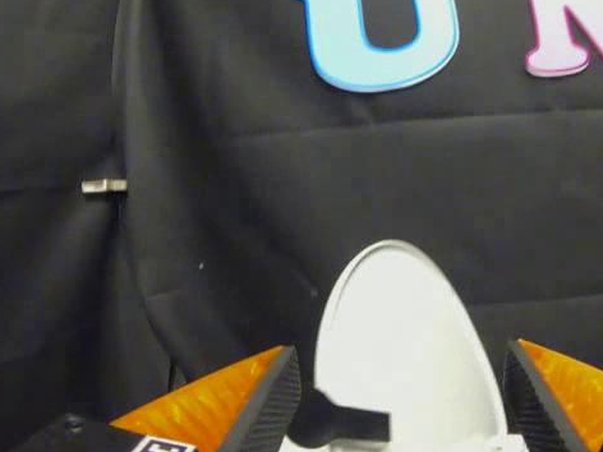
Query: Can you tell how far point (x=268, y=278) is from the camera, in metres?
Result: 0.912 metres
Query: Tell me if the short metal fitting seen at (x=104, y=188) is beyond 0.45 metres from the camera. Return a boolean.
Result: True
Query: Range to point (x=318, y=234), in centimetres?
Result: 82.6 centimetres
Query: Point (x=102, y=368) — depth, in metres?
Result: 0.927 metres
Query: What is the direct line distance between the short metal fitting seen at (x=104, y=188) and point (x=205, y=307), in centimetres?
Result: 40.8 centimetres
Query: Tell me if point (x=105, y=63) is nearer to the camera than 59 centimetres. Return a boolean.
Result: False
